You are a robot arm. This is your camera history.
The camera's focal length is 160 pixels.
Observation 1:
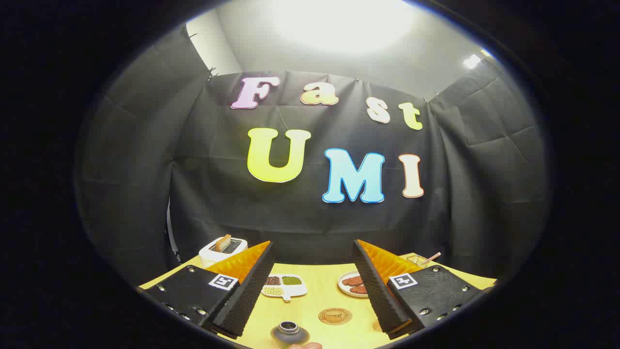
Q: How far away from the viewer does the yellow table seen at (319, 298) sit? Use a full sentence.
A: In this image, the depth of the yellow table seen at (319, 298) is roughly 36 centimeters.
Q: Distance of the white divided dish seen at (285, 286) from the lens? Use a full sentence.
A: Looking through the camera, the white divided dish seen at (285, 286) is about 42 centimeters away.
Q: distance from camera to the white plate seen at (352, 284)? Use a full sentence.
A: In camera coordinates, the white plate seen at (352, 284) has a depth of 42 centimeters.
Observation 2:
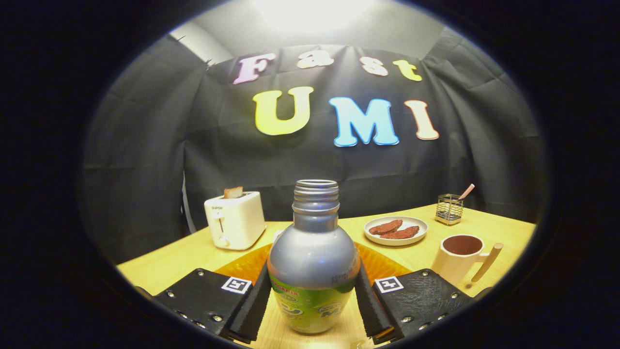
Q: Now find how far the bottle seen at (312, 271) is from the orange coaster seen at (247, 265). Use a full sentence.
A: A straight line from the orange coaster seen at (247, 265) to the bottle seen at (312, 271) would be 5 centimeters long.
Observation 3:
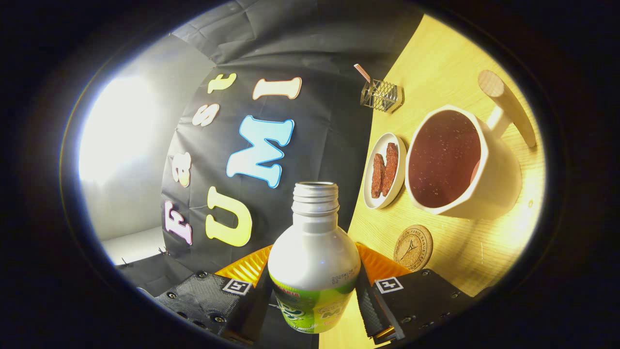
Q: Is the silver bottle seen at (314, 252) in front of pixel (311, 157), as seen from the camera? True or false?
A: True.
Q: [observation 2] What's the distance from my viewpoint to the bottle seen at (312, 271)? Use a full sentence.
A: The bottle seen at (312, 271) is at a depth of 8 centimeters.
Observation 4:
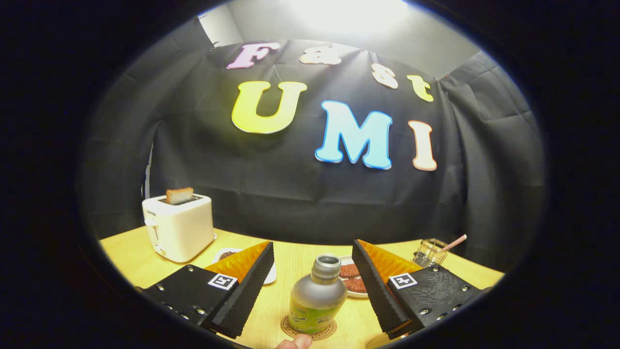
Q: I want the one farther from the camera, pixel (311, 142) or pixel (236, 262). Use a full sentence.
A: Comparing how far pixel (311, 142) and pixel (236, 262) are from the camera, the farther is pixel (311, 142).
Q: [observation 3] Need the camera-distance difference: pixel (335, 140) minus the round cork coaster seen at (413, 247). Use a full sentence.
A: Compared with the round cork coaster seen at (413, 247), pixel (335, 140) is farther from the lens by 47 centimeters.
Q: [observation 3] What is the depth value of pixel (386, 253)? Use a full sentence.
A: The camera depth at pixel (386, 253) is 24 centimeters.
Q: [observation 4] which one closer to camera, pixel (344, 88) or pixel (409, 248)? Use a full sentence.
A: Comparing pixel (344, 88) and pixel (409, 248), the smaller distance from the camera belongs to pixel (409, 248).
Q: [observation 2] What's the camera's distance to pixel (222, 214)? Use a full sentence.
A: The distance from the camera to pixel (222, 214) is 34 centimeters.
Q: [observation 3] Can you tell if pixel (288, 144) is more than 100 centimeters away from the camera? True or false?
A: False.
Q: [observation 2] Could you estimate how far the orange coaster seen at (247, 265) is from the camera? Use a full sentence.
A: The photo places the orange coaster seen at (247, 265) at a depth of 9 centimeters.
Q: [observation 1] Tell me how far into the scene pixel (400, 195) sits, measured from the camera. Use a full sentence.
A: The estimated depth of pixel (400, 195) from the camera is 79 centimeters.
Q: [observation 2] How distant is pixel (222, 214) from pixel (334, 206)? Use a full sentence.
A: Going straight from pixel (334, 206) to pixel (222, 214) covers 36 centimeters.
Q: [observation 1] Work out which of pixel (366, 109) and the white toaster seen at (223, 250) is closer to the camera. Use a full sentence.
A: From the camera's viewpoint, the closer of pixel (366, 109) and the white toaster seen at (223, 250) is the white toaster seen at (223, 250).
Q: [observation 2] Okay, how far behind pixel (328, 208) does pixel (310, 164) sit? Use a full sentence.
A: The range offset of pixel (310, 164) beyond pixel (328, 208) is 60 centimeters.
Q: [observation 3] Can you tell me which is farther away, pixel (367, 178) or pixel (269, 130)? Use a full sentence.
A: Of pixel (367, 178) and pixel (269, 130), the more distant from the viewpoint is pixel (269, 130).
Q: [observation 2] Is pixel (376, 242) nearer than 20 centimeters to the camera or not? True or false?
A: False.
